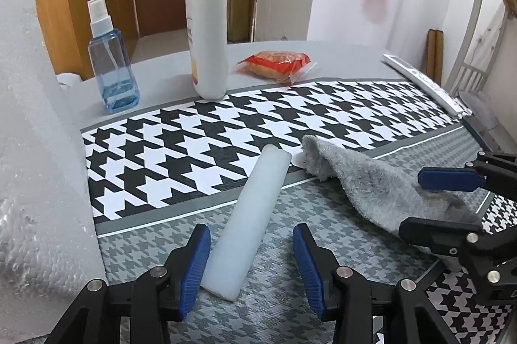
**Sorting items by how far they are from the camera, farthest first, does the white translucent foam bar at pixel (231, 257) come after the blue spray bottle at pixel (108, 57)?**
yes

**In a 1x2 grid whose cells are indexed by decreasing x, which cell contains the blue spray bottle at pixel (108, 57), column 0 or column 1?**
column 1

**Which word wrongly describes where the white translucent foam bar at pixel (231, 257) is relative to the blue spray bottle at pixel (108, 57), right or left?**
left

